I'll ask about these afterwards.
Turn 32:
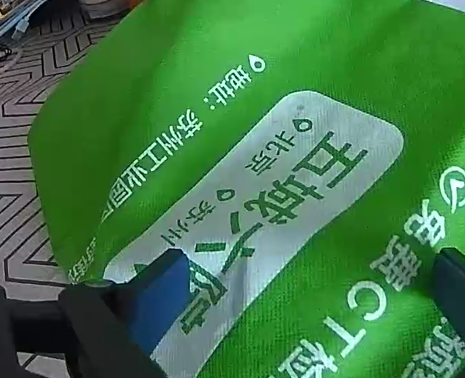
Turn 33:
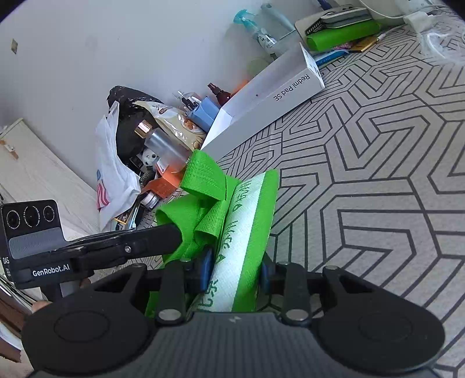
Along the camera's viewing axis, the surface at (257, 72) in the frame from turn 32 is 20.9 cm out.
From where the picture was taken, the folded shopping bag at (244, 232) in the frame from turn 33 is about 12.5 cm away.
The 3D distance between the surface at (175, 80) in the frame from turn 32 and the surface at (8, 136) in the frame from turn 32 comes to 22.8 cm.
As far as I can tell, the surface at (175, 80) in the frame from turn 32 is 21.1 cm from the camera.
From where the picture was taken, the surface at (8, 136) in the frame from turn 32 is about 37.9 cm away.
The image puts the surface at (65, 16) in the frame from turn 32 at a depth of 56.3 cm.
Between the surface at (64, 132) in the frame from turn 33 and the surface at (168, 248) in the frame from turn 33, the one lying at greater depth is the surface at (64, 132) in the frame from turn 33.
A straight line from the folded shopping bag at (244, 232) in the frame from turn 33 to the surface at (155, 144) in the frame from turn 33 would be 44.4 cm long.
